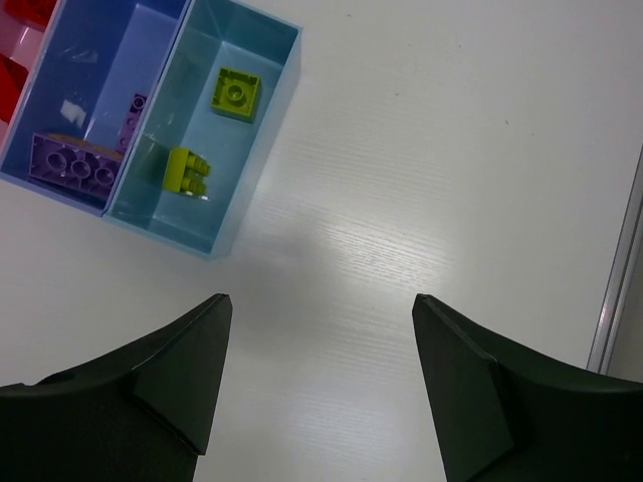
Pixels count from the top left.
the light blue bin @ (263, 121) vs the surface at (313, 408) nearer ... the light blue bin @ (263, 121)
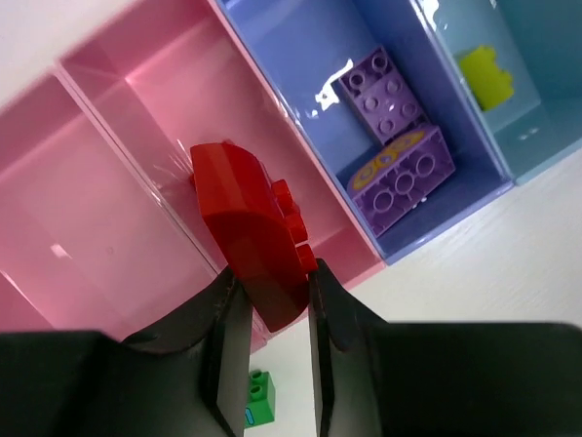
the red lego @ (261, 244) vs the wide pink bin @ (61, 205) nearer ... the red lego
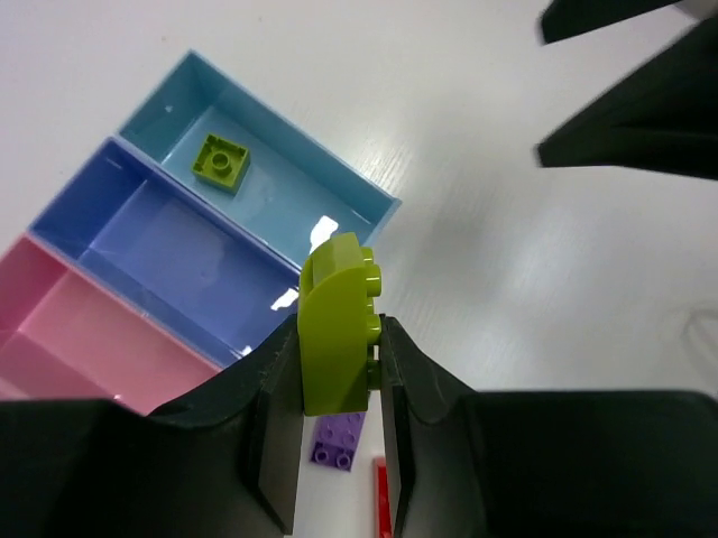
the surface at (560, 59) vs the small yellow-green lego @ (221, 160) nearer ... the small yellow-green lego @ (221, 160)
